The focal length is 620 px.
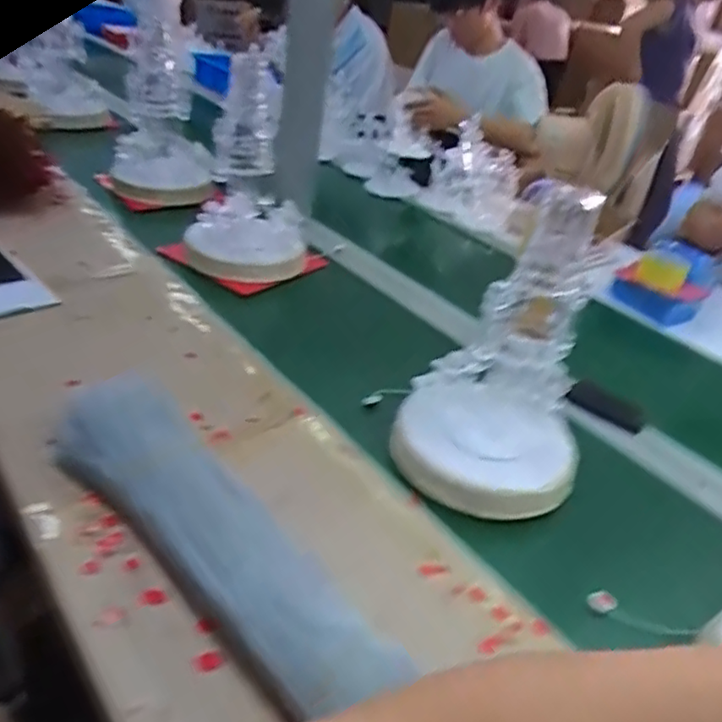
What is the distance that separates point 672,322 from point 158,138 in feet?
3.55

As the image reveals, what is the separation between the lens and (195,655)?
0.50 m

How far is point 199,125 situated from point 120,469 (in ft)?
3.64

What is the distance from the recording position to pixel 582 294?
25.56 inches

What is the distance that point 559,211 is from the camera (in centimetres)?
58.5

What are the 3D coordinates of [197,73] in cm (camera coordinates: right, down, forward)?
(-55.1, -96.7, 210.1)

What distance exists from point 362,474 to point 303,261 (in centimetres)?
59.3

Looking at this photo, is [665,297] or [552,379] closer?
[552,379]

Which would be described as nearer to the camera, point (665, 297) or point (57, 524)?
point (57, 524)

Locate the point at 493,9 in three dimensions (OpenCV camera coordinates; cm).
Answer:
(38.0, -100.9, 179.1)

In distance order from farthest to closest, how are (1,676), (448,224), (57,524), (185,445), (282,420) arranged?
(448,224) > (1,676) > (282,420) > (185,445) > (57,524)

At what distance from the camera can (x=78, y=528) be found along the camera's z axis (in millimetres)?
581

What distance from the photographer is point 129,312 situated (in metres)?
1.07

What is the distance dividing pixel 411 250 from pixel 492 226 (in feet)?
0.75

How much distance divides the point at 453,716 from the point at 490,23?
76.93 inches

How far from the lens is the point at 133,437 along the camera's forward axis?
0.68 meters

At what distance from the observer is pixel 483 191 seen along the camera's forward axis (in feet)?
4.87

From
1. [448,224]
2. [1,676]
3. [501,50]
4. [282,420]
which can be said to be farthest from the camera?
[501,50]

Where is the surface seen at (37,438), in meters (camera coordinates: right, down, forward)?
(-0.350, 0.084, 0.675)

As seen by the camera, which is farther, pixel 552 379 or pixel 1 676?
pixel 1 676

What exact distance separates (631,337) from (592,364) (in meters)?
0.10

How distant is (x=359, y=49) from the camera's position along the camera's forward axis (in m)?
2.04

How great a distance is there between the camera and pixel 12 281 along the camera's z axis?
95.0 centimetres
